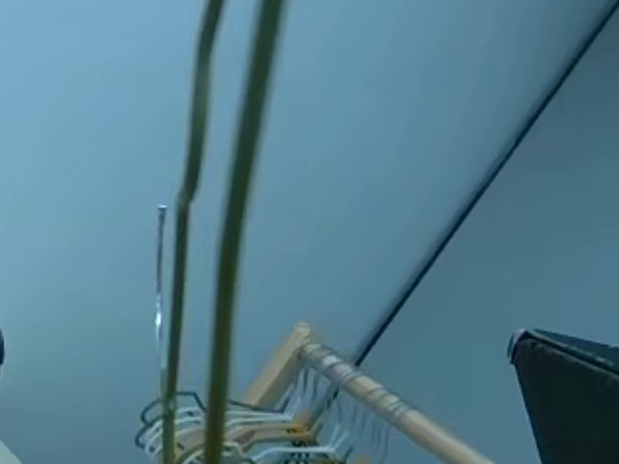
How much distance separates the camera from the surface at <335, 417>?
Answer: That's 815 millimeters.
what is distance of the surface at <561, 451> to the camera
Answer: Maybe 98 millimeters.
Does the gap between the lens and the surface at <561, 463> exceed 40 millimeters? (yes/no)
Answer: yes
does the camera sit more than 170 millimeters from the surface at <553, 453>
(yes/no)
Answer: no
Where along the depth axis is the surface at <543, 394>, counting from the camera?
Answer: The camera is 103 millimeters from the surface at <543, 394>.
